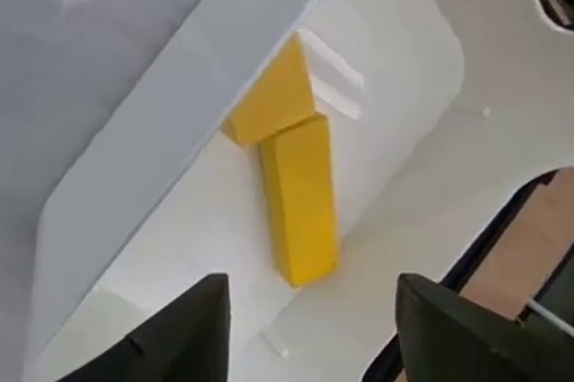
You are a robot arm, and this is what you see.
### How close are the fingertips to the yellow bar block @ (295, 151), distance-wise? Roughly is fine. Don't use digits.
Ten centimetres.

